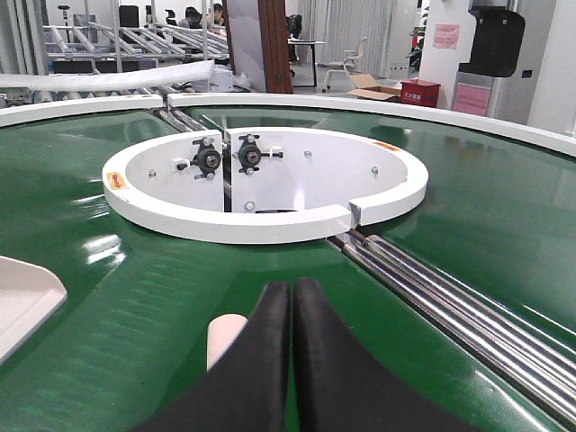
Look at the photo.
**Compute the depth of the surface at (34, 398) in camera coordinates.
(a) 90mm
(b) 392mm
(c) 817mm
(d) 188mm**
b

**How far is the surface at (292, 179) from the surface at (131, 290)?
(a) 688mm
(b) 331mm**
a

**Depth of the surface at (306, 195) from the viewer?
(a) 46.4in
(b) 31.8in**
a

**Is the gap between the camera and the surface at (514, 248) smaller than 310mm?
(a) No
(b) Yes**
a

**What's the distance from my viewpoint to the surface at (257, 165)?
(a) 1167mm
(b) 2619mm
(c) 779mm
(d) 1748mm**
a

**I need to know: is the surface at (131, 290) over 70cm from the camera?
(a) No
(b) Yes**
a

